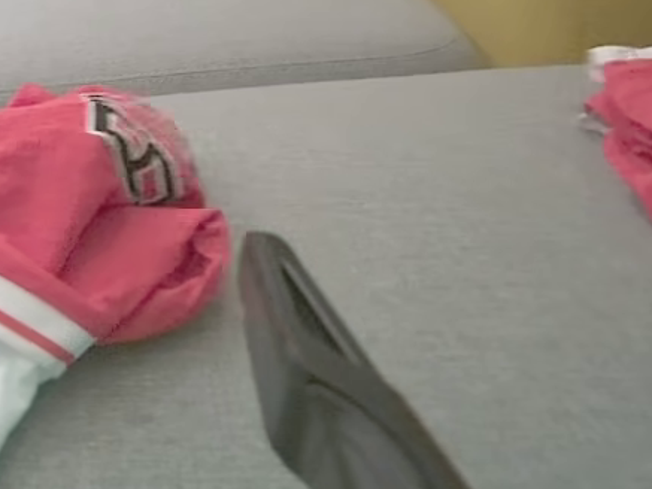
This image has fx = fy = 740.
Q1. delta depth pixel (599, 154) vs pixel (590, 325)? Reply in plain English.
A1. The distance from the camera to pixel (599, 154) exceeds that to pixel (590, 325) by 113 millimetres.

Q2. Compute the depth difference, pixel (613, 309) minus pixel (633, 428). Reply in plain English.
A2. The camera's distance to pixel (613, 309) is greater than its distance to pixel (633, 428) by 43 millimetres.

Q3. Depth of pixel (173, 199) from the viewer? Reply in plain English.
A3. Relative to the camera, pixel (173, 199) sits at a depth of 279 millimetres.

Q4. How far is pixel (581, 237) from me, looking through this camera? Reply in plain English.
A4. Pixel (581, 237) has a depth from the camera of 330 millimetres.

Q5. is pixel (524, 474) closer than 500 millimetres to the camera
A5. yes

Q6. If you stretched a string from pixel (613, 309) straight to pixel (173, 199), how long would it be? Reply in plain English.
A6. Pixel (173, 199) lies at a distance from pixel (613, 309) of about 155 millimetres.

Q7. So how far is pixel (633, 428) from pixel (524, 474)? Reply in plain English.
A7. Pixel (633, 428) and pixel (524, 474) sit about 39 millimetres from each other.

